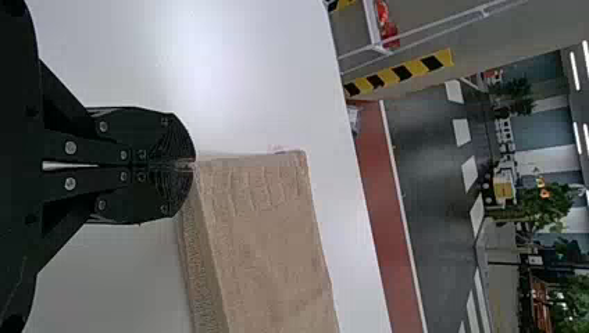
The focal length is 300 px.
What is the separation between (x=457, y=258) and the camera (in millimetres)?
4662

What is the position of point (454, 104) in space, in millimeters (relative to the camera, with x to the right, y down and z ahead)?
(3487, -1319, 6508)

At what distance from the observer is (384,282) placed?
2465 mm

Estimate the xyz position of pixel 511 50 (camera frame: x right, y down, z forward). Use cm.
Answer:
(133.2, -70.5, 182.6)

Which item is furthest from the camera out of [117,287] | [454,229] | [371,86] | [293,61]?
[454,229]

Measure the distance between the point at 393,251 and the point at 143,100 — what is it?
2758mm

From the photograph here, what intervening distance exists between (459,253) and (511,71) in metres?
10.880

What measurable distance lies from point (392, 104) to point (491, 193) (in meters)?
6.123

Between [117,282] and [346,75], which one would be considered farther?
[346,75]

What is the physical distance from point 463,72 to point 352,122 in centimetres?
92.3

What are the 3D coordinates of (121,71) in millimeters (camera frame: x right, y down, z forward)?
(-182, -99, 314)

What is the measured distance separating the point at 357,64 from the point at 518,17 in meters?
0.920

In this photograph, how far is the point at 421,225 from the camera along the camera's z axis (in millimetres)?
3488

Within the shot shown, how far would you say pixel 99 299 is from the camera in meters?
0.270

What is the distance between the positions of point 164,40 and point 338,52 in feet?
6.721

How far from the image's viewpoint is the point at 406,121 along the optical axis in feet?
11.818

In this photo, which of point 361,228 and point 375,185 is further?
point 375,185

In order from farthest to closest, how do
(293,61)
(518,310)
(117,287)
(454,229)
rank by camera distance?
(518,310) > (454,229) > (293,61) > (117,287)

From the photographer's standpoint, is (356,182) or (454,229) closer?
(356,182)

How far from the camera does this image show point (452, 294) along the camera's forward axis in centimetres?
405.6

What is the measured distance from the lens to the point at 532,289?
1047.4 cm

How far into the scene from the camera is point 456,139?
6.005m

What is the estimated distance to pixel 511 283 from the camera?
28.568 feet
